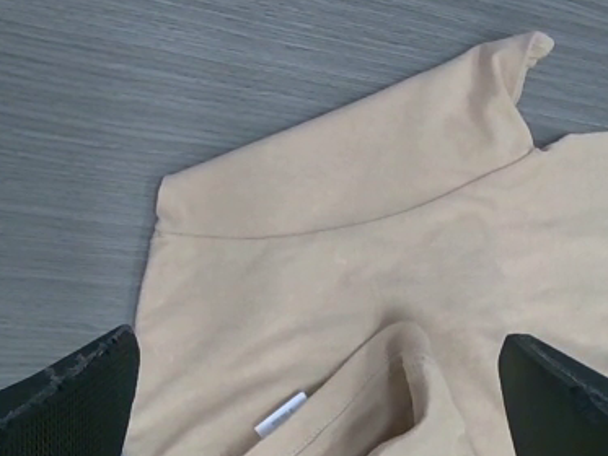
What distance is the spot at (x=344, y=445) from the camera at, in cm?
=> Roughly 33 cm
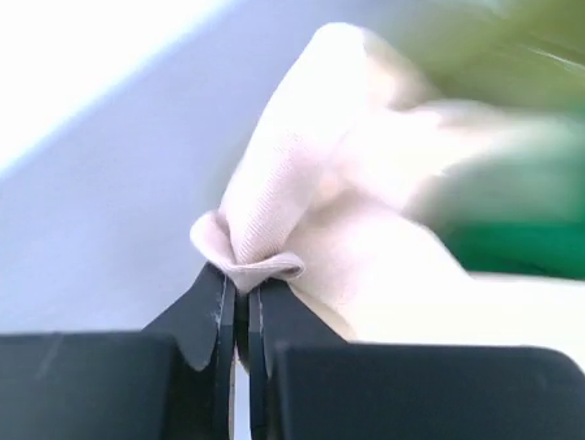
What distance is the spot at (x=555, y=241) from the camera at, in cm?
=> Roughly 32 cm
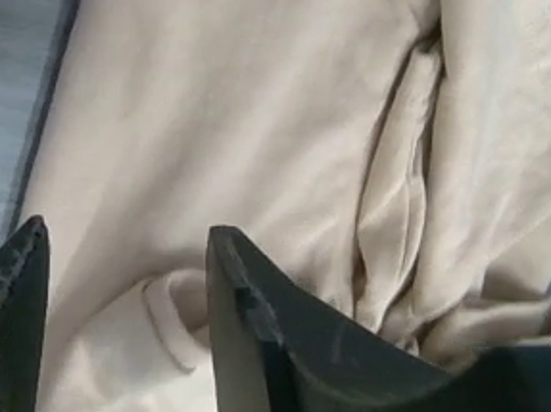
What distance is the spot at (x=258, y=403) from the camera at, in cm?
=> Roughly 9 cm
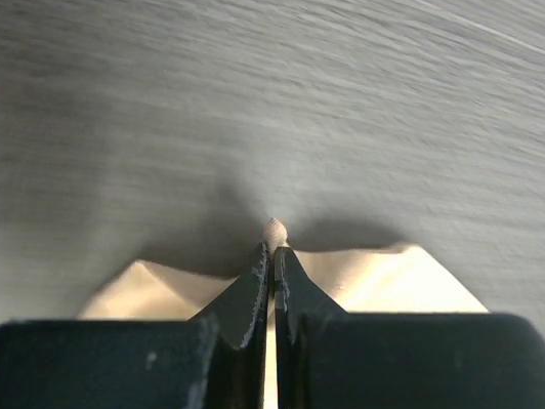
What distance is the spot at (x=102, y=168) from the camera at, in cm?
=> Roughly 15 cm
